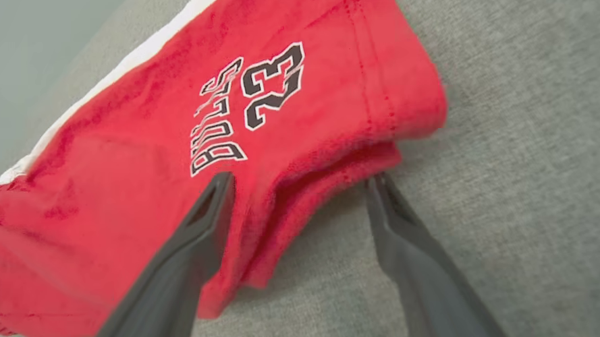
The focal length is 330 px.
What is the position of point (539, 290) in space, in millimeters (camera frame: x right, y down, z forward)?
(57, 29, 81)

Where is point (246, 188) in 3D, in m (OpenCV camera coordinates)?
(-0.018, 0.007, 0.111)

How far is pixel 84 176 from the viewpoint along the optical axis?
0.554 feet

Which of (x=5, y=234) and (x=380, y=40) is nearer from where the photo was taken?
(x=380, y=40)

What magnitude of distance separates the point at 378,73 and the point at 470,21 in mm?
37

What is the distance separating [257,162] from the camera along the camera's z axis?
11.3 cm

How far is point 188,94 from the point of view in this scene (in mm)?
158

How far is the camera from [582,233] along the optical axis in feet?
0.257

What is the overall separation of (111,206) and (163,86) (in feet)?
0.214

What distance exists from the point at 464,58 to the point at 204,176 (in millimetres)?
97

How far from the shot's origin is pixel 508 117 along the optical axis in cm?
9.3

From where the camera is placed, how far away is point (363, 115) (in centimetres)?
9.2

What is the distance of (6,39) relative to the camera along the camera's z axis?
60.2 cm

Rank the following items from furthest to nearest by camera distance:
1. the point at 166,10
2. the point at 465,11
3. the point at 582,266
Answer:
1. the point at 166,10
2. the point at 465,11
3. the point at 582,266

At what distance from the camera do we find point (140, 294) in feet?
0.216

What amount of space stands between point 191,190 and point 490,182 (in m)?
0.102

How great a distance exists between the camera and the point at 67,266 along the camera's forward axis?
0.508 feet

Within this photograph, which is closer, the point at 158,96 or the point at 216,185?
the point at 216,185

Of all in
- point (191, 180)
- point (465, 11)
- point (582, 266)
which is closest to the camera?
point (582, 266)

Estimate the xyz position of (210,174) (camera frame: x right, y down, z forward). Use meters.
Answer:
(-0.033, 0.002, 0.123)

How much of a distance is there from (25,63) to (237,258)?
82.3 centimetres

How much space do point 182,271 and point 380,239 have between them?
0.048 meters

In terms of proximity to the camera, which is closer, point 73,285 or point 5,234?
point 73,285
